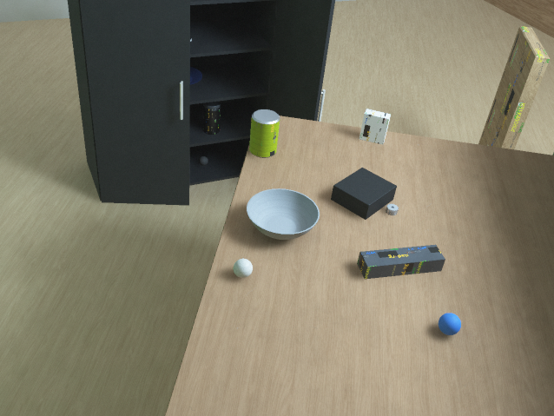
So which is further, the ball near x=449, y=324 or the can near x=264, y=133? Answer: The can
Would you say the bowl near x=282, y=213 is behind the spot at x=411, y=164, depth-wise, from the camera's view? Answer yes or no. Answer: No
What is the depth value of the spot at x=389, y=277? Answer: 129 cm
